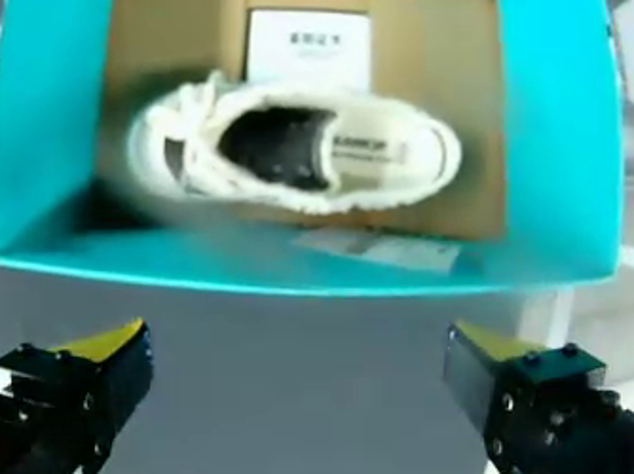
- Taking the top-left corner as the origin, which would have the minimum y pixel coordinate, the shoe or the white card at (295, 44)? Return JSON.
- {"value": "the white card"}
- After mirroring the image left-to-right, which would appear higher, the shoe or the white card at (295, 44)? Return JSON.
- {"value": "the white card"}
